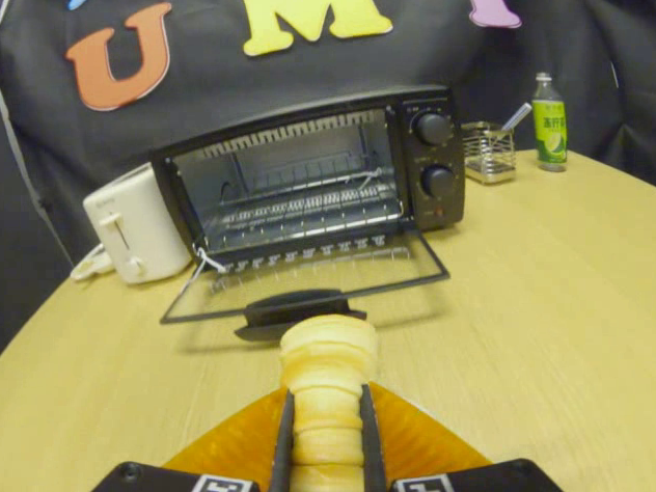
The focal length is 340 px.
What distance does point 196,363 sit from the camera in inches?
10.51

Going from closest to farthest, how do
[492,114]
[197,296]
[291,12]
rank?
[197,296] → [291,12] → [492,114]

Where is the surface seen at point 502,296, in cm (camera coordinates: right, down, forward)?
(15.9, 5.1, 27.0)

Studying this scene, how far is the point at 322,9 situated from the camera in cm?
57.5

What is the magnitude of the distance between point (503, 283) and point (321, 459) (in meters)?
0.262

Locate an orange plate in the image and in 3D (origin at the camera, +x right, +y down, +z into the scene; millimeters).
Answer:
[419, 441], at (30, 73, 88)

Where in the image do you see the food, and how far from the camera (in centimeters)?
[328,367], 13.6 centimeters

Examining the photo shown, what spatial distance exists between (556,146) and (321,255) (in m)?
0.487

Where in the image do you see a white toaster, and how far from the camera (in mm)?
[135, 227], 383 mm

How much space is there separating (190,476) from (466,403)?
18.1 cm

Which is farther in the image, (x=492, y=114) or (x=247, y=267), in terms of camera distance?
(x=492, y=114)

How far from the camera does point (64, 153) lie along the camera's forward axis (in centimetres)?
65.0

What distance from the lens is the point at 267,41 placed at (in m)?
0.603

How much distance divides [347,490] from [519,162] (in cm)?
74.0

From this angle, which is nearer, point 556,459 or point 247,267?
point 556,459

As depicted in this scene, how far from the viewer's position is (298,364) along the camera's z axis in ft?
0.462

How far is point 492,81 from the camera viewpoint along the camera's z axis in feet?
2.128

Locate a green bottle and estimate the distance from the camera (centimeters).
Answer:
(548, 123), 45.7 centimeters

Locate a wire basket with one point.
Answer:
[488, 152]

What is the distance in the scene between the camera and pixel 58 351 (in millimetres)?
309

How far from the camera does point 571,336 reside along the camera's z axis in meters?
0.200

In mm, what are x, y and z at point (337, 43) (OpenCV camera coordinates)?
(21, -522, 612)

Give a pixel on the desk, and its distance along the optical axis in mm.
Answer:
(589, 317), 210 mm
